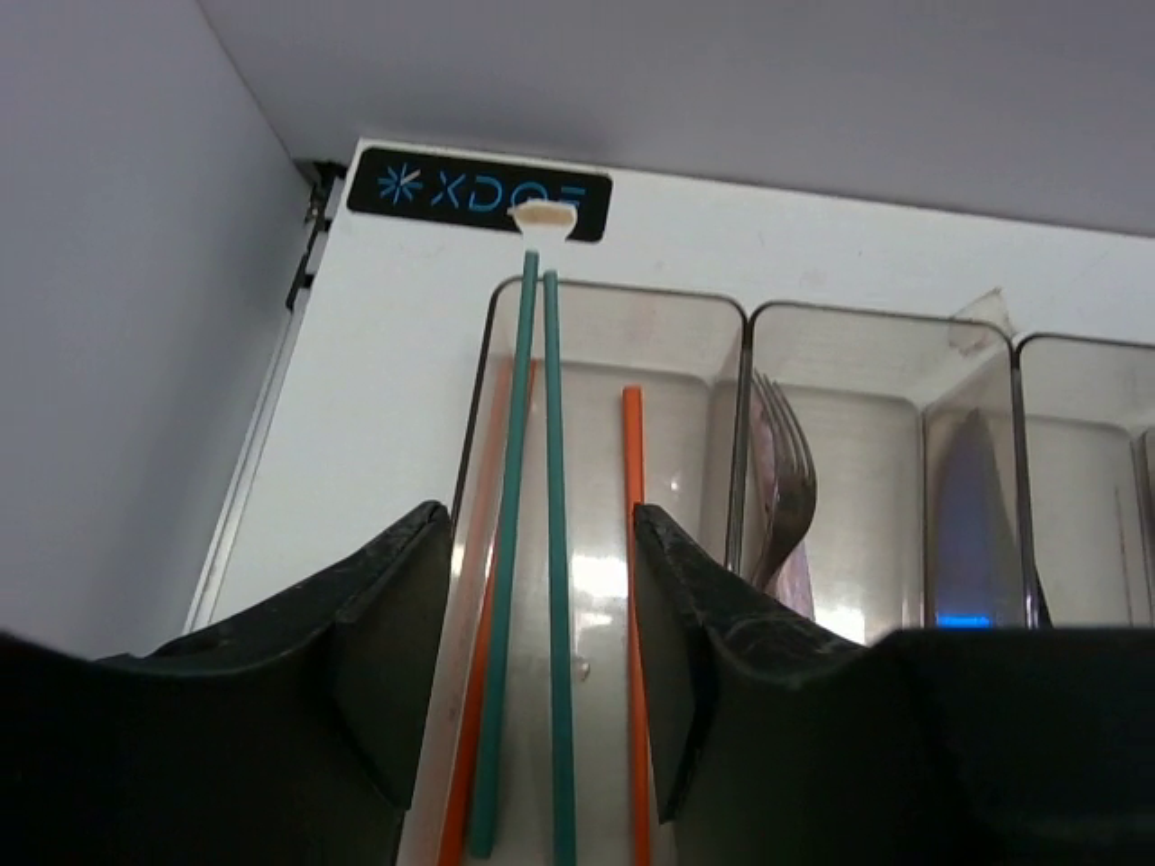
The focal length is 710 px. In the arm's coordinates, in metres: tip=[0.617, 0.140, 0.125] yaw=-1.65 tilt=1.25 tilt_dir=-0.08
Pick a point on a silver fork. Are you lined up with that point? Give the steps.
Silver fork: pixel (796, 479)
Spot straight below the gripper: (551, 591)
Gap right in the picture ≈ 0.085 m
Gap up in the picture ≈ 0.038 m
Picture right, in the arm's axes = (cos(yaw), sin(yaw)) = (cos(-1.65), sin(-1.65)) = (-0.079, -0.997)
Picture up, in the arm's axes = (-sin(yaw), cos(yaw)) = (0.997, -0.079)
Move = gap right × picture right + gap up × picture up = 0.085 × (-0.079, -0.997) + 0.038 × (0.997, -0.079) = (0.031, -0.088) m
Target = tip + move = (0.617, 0.140) + (0.031, -0.088) = (0.648, 0.052) m
Distance to move = √(0.031² + (-0.088)²) = 0.093 m
Lined up (within 0.02 m)? 0.093 ≥ 0.02, so no
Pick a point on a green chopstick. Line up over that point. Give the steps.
Green chopstick: pixel (482, 819)
Spot straight below the gripper: (551, 591)
Gap right in the picture ≈ -0.021 m
Gap up in the picture ≈ -0.071 m
Picture right, in the arm's axes = (cos(yaw), sin(yaw)) = (cos(-1.65), sin(-1.65)) = (-0.079, -0.997)
Picture up, in the arm's axes = (-sin(yaw), cos(yaw)) = (0.997, -0.079)
Move = gap right × picture right + gap up × picture up = -0.021 × (-0.079, -0.997) + (-0.071) × (0.997, -0.079) = (-0.069, 0.027) m
Target = tip + move = (0.617, 0.140) + (-0.069, 0.027) = (0.548, 0.167) m
Distance to move = √((-0.069)² + 0.027²) = 0.074 m
Lined up to begin with (within 0.02 m)? 0.074 ≥ 0.02, so no
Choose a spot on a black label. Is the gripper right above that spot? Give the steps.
Black label: pixel (430, 188)
Spot straight below the gripper: (551, 591)
Gap right in the picture ≈ -0.053 m
Gap up in the picture ≈ 0.168 m
Picture right, in the arm's axes = (cos(yaw), sin(yaw)) = (cos(-1.65), sin(-1.65)) = (-0.079, -0.997)
Picture up, in the arm's axes = (-sin(yaw), cos(yaw)) = (0.997, -0.079)
Move = gap right × picture right + gap up × picture up = -0.053 × (-0.079, -0.997) + 0.168 × (0.997, -0.079) = (0.172, 0.040) m
Target = tip + move = (0.617, 0.140) + (0.172, 0.040) = (0.789, 0.180) m
Distance to move = √(0.172² + 0.040²) = 0.177 m
Lined up (within 0.02 m)? 0.177 ≥ 0.02, so no
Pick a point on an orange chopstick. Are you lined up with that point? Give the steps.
Orange chopstick: pixel (632, 396)
Spot straight below the gripper: (551, 591)
Gap right in the picture ≈ 0.029 m
Gap up in the picture ≈ 0.073 m
Picture right, in the arm's axes = (cos(yaw), sin(yaw)) = (cos(-1.65), sin(-1.65)) = (-0.079, -0.997)
Picture up, in the arm's axes = (-sin(yaw), cos(yaw)) = (0.997, -0.079)
Move = gap right × picture right + gap up × picture up = 0.029 × (-0.079, -0.997) + 0.073 × (0.997, -0.079) = (0.070, -0.035) m
Target = tip + move = (0.617, 0.140) + (0.070, -0.035) = (0.687, 0.105) m
Distance to move = √(0.070² + (-0.035)²) = 0.078 m
Lined up (within 0.02 m)? 0.078 ≥ 0.02, so no
